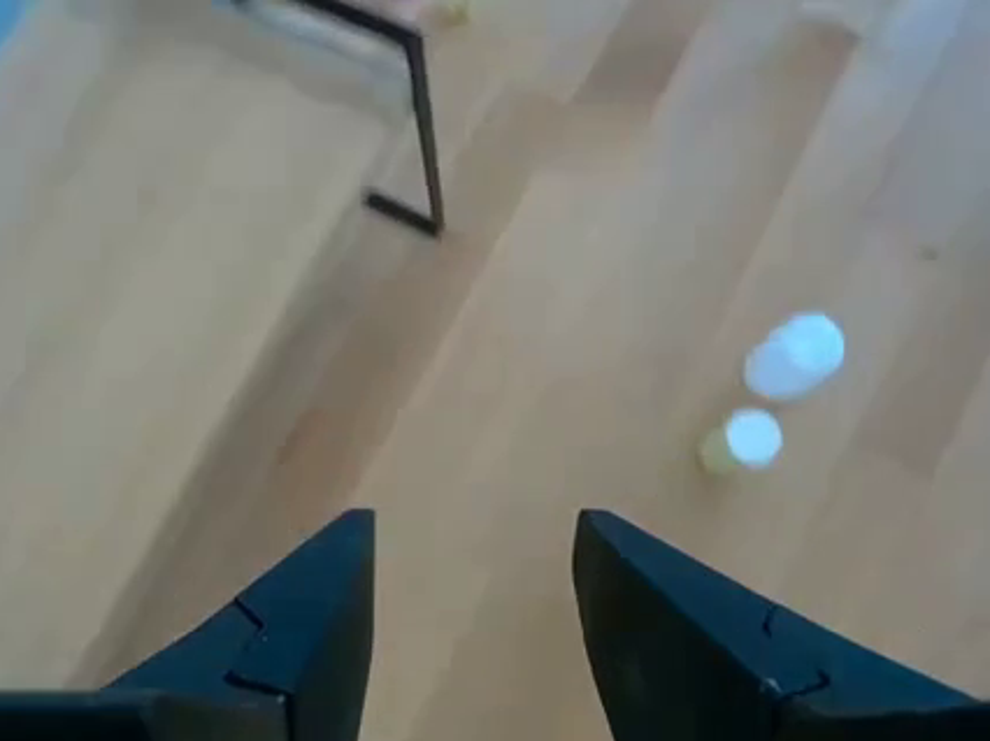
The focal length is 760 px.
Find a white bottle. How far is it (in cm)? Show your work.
Location: (793, 363)
Opposite edges: (775, 332), (815, 386)
Span in the image = √((815 - 775)² + (386 - 332)²) = 67 px
True span ≈ 3.5 cm
Depth = focal length · true span / span in the image = 760 · 3.5 / 67 = 39.7 cm
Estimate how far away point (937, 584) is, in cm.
40.8
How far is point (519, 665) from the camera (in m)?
0.42
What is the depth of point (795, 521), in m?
0.42
